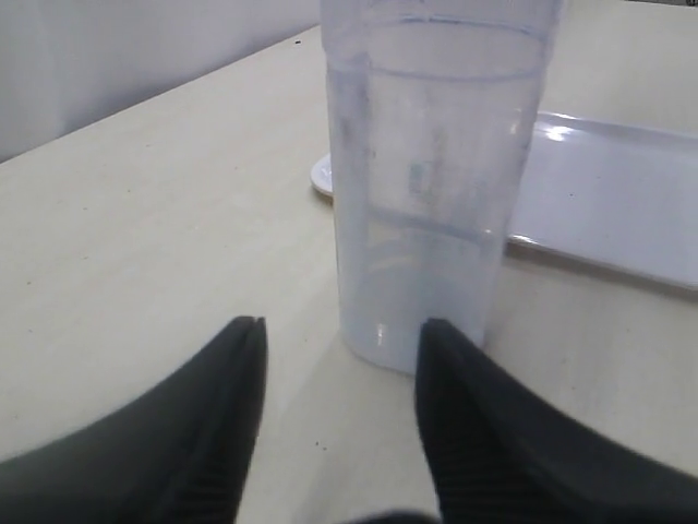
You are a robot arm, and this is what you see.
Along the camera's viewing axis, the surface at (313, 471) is 193mm out.
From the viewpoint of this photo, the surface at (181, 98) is 501mm away.
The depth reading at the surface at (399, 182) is 170mm.
